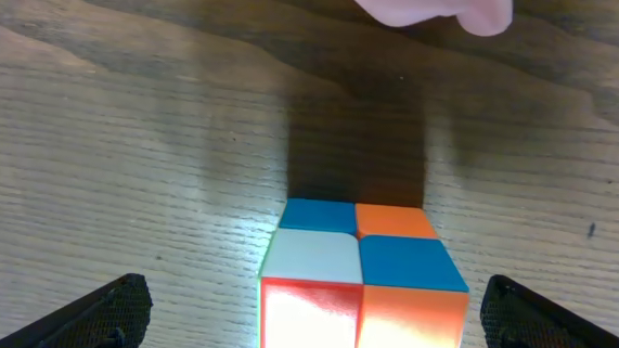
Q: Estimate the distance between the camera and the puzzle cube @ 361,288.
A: 82 mm.
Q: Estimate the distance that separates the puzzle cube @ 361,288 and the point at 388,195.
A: About 52 mm apart.
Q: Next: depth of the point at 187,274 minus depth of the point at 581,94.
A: The gap is 30 mm.
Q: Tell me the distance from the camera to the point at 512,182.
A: It's 123 mm away.
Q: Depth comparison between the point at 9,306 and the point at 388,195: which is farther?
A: The point at 9,306 lies farther out.
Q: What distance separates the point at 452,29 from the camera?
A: 110 mm from the camera.
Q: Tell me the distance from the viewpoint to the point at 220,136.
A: About 125 mm from the camera.
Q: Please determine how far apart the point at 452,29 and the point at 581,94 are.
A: Estimated: 48 mm.
